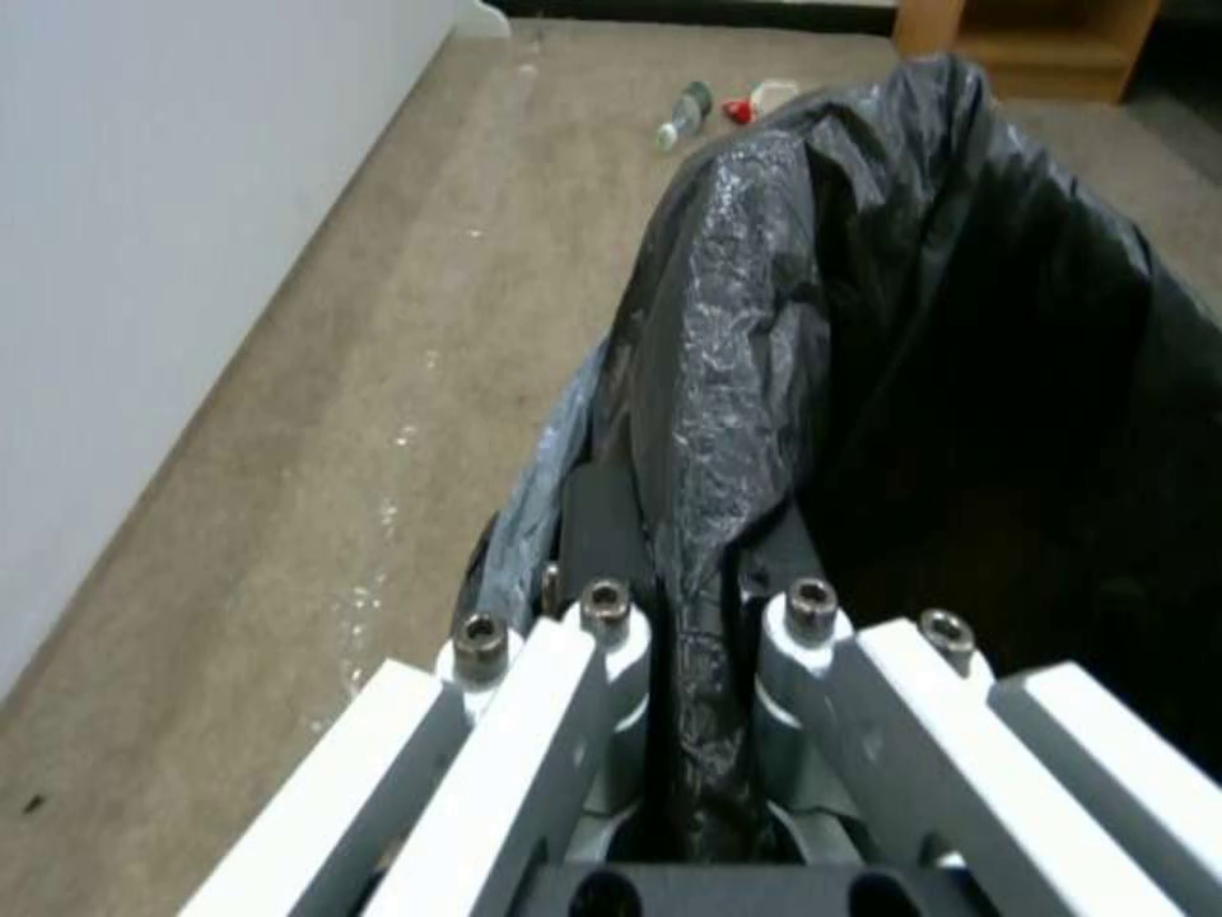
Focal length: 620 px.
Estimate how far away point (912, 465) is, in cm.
18.8
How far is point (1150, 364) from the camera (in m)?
0.167
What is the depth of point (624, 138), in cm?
117.9
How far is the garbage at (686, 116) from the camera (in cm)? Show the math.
Physical span ≈ 15.2 cm
Opposite edges: (664, 151), (707, 85)
Span in the image = √((707 - 664)² + (151 - 85)²) = 79 px
Distance from the camera = focal length × physical span / span in the image = 620 × 15.2 / 79 = 119.3 cm
